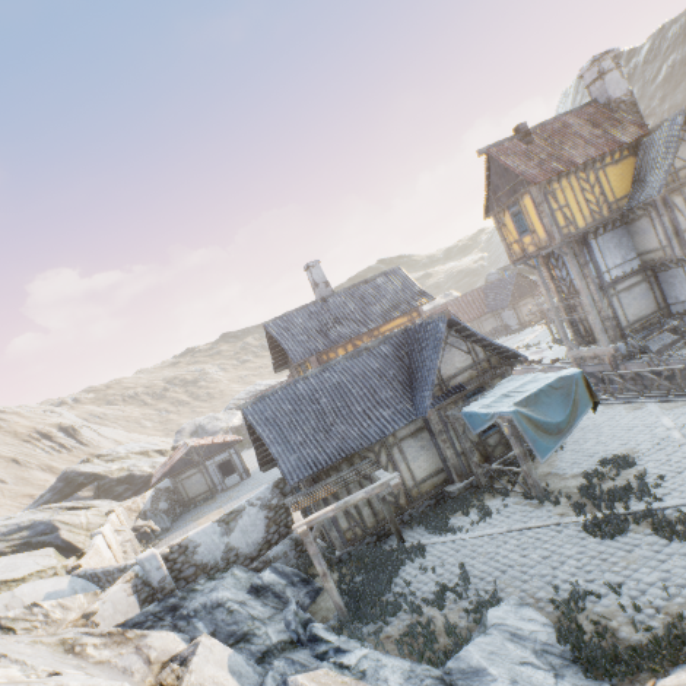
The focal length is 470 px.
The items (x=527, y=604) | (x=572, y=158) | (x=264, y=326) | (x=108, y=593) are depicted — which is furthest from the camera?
(x=264, y=326)

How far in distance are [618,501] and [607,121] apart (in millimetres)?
21291

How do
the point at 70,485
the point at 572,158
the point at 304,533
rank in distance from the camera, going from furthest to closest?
the point at 70,485 → the point at 572,158 → the point at 304,533

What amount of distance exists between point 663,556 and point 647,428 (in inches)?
293

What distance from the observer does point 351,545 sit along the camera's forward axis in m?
15.7

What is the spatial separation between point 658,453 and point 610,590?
645 centimetres

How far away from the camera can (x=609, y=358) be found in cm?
2505

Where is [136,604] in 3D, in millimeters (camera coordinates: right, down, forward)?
(-6773, 8609, 14035)

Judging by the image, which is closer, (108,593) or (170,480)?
(108,593)

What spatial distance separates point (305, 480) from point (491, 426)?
7495 millimetres

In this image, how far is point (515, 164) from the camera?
24936 millimetres

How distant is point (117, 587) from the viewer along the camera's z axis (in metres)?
13.8

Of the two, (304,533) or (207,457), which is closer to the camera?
(304,533)

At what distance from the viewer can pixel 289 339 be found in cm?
2744

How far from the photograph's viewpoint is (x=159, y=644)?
34.8ft

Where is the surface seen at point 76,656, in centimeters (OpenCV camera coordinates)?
(-598, 703, 940)

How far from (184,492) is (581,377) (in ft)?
100

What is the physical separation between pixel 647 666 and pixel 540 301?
3860 cm

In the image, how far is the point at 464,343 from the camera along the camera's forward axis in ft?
60.7

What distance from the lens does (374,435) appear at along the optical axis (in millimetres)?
16308

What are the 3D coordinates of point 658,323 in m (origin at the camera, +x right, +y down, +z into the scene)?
(16.20, -0.79, 25.41)

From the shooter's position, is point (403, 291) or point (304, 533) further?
point (403, 291)

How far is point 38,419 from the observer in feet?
246
